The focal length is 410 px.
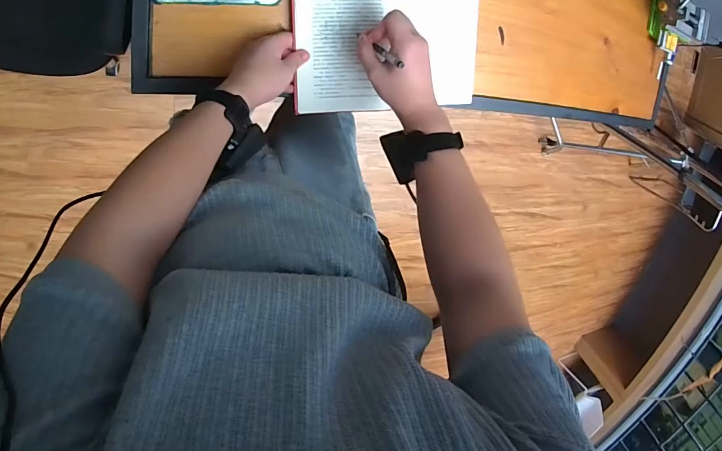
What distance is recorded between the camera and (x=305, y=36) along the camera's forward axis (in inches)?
20.25

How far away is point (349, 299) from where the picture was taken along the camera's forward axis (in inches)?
13.35

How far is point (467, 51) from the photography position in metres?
0.590

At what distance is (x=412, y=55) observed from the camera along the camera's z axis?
0.451 metres

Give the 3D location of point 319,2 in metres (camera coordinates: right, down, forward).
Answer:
(-0.051, -0.297, 0.489)

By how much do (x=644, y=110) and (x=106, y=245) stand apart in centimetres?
115.4

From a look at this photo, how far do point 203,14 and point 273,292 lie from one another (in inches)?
15.76

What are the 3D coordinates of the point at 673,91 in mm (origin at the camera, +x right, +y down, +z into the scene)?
(2640, -942, 2523)

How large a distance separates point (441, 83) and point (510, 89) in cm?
17.2

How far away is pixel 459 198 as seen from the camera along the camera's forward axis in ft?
1.411

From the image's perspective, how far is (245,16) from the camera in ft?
1.595

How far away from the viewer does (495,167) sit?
1894 mm

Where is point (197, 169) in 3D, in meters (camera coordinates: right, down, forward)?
(-0.161, -0.053, 0.381)

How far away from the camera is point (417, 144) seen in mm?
483

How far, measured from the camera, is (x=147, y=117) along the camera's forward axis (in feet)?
4.689
